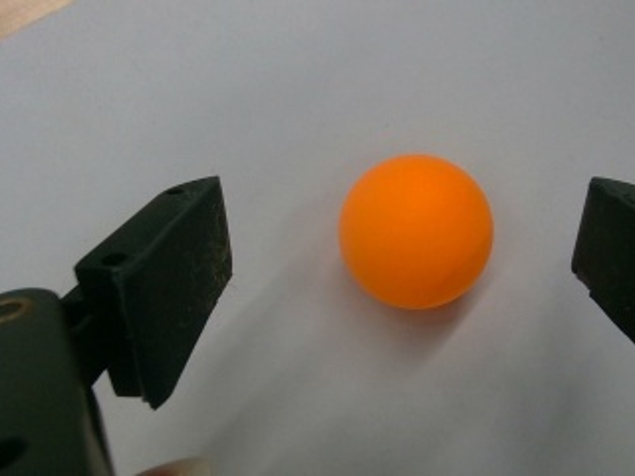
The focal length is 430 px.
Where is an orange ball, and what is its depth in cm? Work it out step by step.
Position in the image: (417, 231)
Endpoints: (340, 232), (493, 232)
Span in the image = 493 − 340 = 153 px
Real span ≈ 3.6 cm
Depth = focal length × real span / span in the image = 430 × 3.6 / 153 = 10.1 cm
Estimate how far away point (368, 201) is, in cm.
9.8
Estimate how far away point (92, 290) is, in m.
0.06
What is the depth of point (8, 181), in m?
0.14
